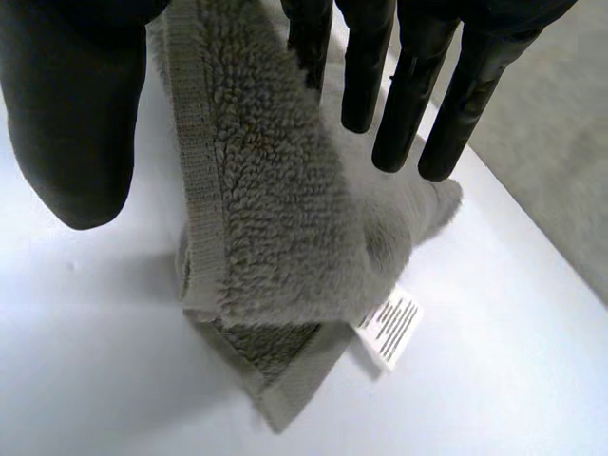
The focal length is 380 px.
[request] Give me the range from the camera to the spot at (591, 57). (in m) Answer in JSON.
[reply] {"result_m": 0.492}
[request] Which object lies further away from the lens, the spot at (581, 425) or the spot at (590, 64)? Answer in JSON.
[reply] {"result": "spot at (590, 64)"}
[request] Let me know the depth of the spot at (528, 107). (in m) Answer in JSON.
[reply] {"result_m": 0.548}
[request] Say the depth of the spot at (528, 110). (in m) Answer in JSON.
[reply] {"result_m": 0.548}
